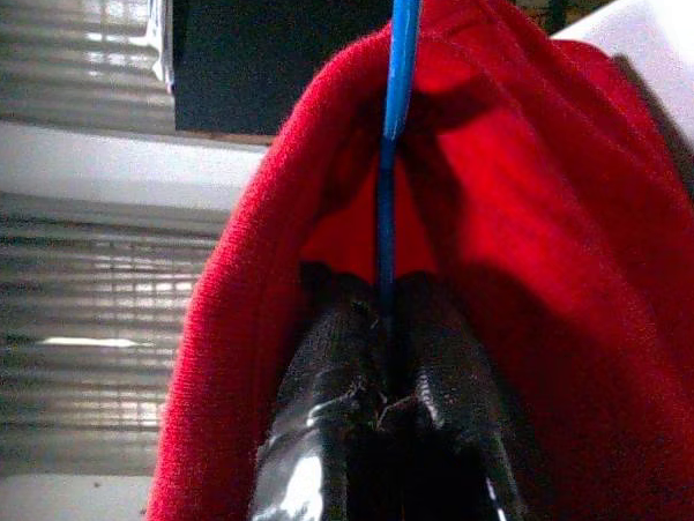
Say the depth of point 605,414. (Unit: inches)

3.0 inches

Tell me the distance from the camera to point 397,157. (Unit: inches)

4.3 inches

I'm trying to tell which is farther from the camera, point 329,400 or point 463,270.

point 463,270

How far does point 605,414 sit from point 463,270? (Unit: inches)

1.5 inches

Depth estimate for point 603,319, please. (Unit: inches)

3.2 inches

Is point 343,304 at less than 7 inches from the camera? Yes or no?

yes

